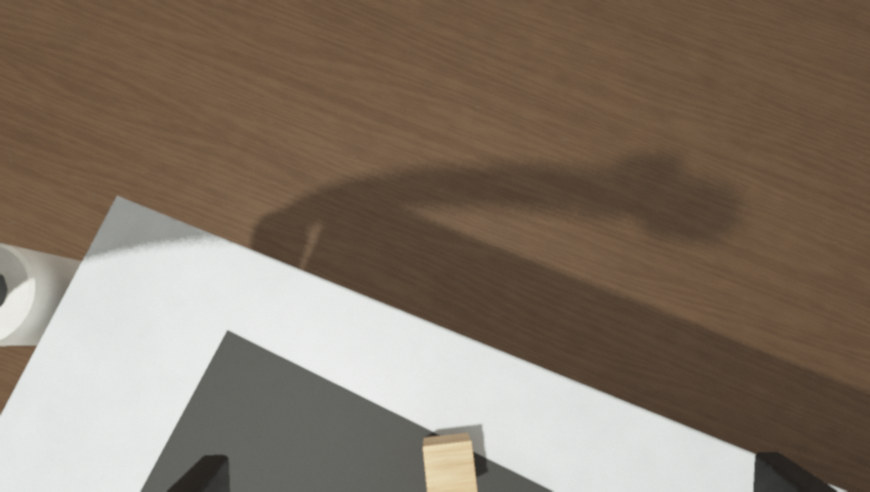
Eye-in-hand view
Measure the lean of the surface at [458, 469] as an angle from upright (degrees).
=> 90°
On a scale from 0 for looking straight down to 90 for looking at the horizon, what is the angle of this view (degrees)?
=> 10°
